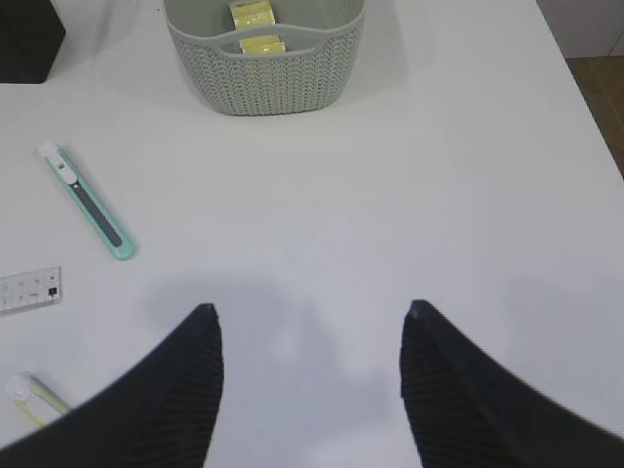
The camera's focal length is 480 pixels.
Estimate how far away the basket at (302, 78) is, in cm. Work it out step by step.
Physical size ≈ 13.2 cm
Edges: (180, 58), (354, 58)
Size in the image = 354 − 180 = 174 px
Depth = focal length × physical size / size in the image = 480 × 13.2 / 174 = 36.4 cm
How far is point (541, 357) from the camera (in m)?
0.310
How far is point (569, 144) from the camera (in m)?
0.401
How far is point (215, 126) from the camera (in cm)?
41.1
